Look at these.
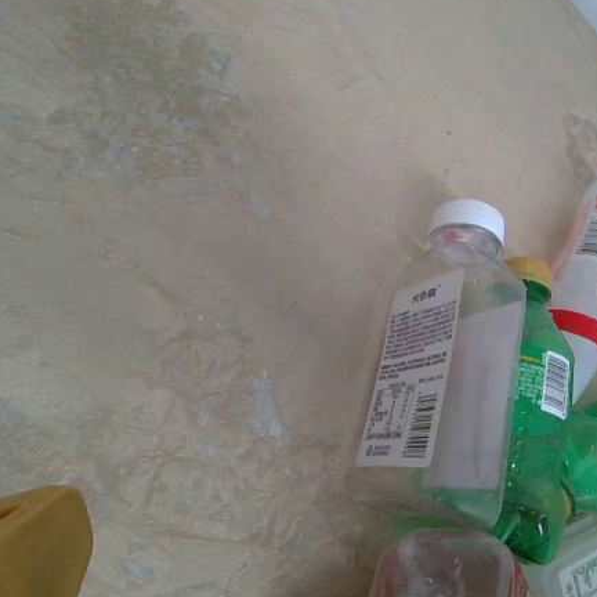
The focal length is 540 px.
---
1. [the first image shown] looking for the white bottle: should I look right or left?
right
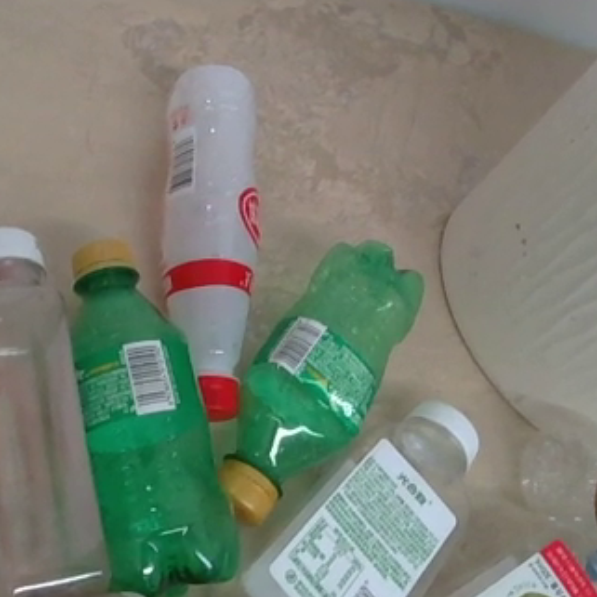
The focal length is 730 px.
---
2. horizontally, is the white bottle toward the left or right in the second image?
left
